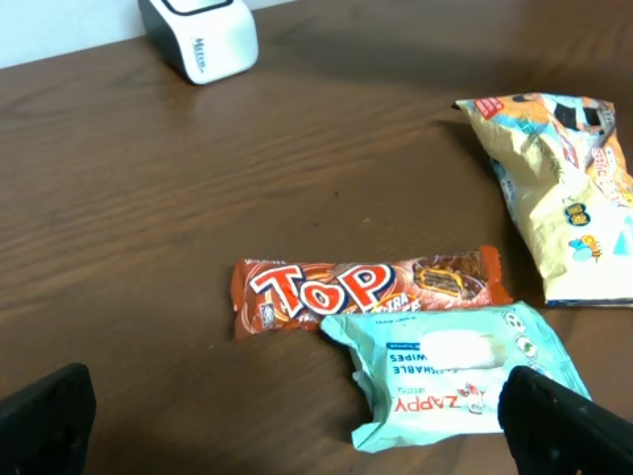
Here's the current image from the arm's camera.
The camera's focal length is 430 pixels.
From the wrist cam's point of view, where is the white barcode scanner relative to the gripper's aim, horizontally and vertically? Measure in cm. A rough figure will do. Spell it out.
left nine centimetres / up seven centimetres

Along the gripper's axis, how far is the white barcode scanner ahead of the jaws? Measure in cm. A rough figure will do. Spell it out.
thirty-nine centimetres

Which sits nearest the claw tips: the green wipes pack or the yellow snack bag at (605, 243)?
the green wipes pack

